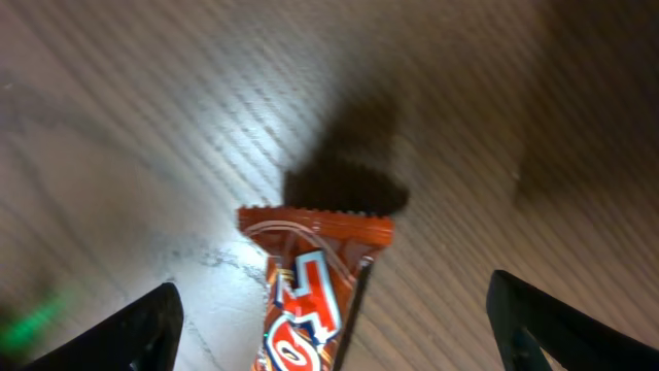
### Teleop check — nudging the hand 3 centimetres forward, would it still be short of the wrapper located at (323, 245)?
No

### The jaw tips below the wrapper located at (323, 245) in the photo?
Yes

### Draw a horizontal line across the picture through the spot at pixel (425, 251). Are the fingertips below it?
Yes

